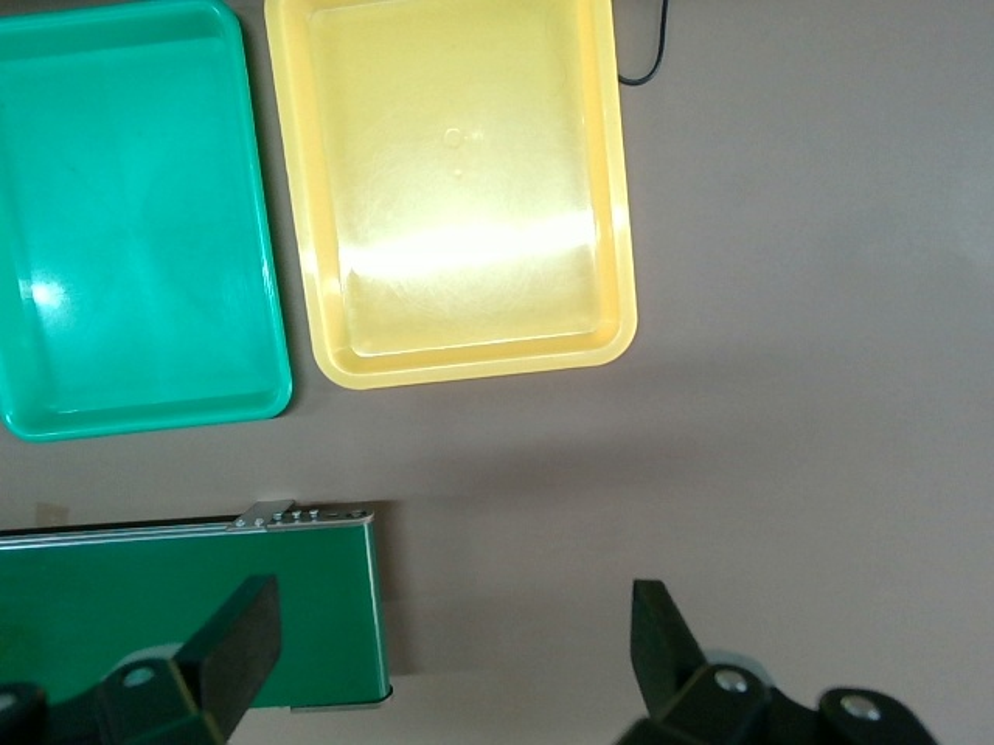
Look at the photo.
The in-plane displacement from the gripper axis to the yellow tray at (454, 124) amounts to 2.4 centimeters to the left and 22.6 centimeters up.
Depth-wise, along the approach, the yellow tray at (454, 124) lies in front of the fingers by 35.8 centimeters.
